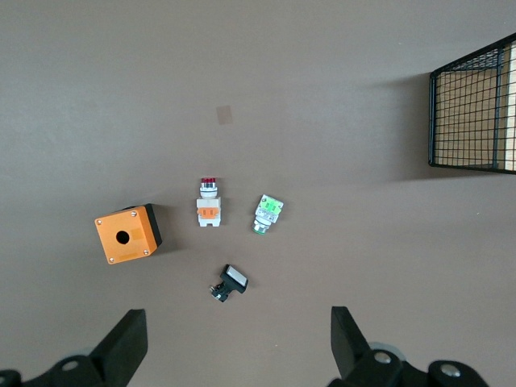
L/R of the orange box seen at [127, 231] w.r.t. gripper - Left.
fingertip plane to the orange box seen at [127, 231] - 12.8 in.
